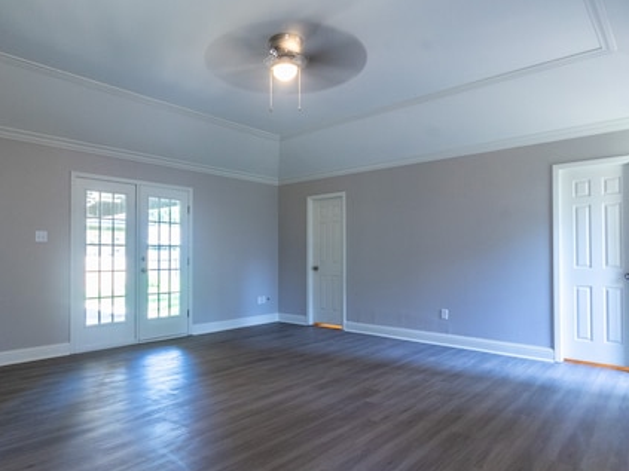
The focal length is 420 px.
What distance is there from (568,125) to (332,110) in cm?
254

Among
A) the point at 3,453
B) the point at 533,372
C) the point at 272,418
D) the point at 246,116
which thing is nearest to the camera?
the point at 3,453

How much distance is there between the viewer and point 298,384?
12.7 feet

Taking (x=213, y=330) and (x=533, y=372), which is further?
(x=213, y=330)

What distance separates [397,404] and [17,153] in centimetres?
465

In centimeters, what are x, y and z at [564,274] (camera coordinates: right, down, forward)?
(274, 44, 497)

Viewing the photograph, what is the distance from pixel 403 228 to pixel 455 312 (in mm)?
1337

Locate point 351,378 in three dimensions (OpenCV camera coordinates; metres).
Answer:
(0.34, 1.40, 4.11)

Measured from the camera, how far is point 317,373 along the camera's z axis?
4.22 m

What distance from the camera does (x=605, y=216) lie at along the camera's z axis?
4.81m

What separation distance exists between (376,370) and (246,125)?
11.6 feet

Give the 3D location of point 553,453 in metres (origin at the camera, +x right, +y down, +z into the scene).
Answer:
(1.43, 1.33, 2.65)

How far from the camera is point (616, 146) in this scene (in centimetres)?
472

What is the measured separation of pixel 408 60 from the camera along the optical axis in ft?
12.9

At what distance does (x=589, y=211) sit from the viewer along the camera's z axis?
193 inches

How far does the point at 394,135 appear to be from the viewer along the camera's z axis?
5.71 meters

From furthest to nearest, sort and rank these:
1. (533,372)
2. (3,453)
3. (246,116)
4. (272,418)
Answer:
(246,116) → (533,372) → (272,418) → (3,453)

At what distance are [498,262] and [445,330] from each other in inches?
43.5

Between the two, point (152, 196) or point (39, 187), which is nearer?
point (39, 187)

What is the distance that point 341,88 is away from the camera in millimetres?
4574

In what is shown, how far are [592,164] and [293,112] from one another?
3.32 m

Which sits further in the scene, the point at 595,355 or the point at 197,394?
the point at 595,355

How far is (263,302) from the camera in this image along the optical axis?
23.7 feet
